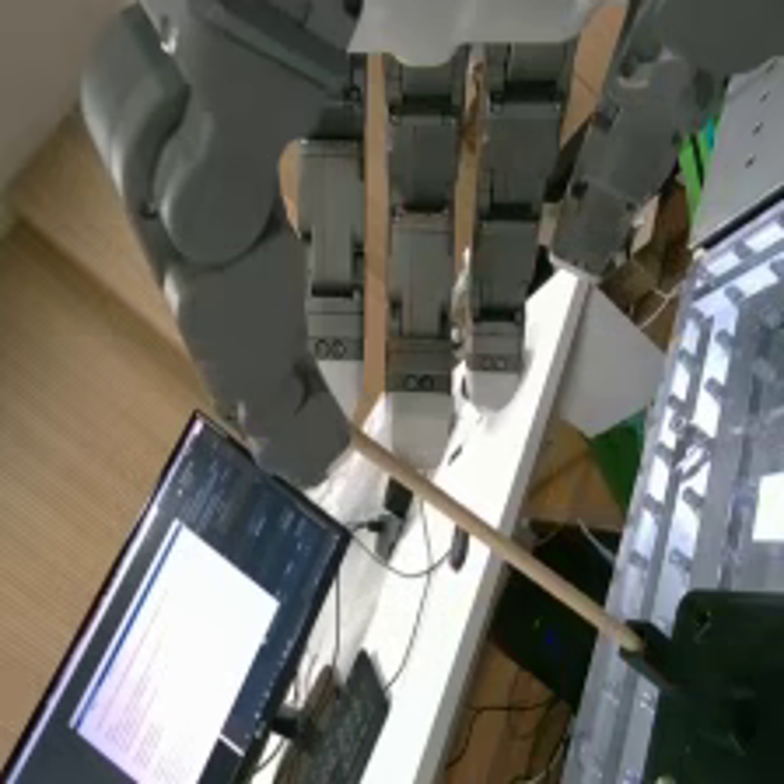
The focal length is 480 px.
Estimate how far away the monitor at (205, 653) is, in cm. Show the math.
True size: about 32.5 cm
Edge pixels: (100, 597), (285, 696)
Apparent size = sqrt((285 - 100)^2 + (696 - 597)^2) = 210 px
Distance from the camera = focal length * true size / apparent size = 480 * 32.5 / 210 = 74.3 cm
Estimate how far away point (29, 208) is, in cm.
223.6
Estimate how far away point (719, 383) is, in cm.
25.2
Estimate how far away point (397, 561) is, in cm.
81.8
